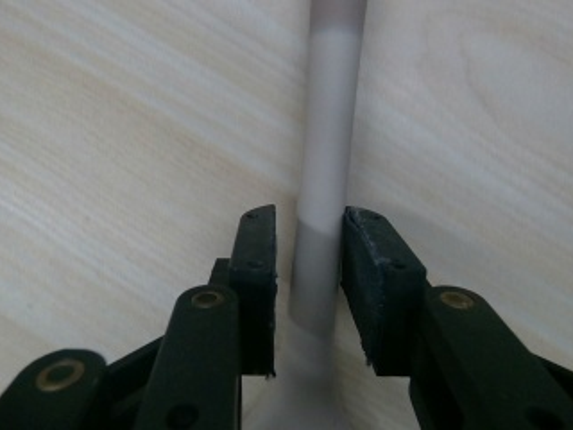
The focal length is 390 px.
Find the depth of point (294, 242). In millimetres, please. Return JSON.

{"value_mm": 102}

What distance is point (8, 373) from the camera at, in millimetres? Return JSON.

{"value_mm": 122}

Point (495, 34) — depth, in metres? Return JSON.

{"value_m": 0.121}

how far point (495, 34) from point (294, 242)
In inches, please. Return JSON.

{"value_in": 3.6}

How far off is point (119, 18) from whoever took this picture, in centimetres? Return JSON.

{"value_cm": 12.4}

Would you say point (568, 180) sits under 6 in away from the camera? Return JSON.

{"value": true}

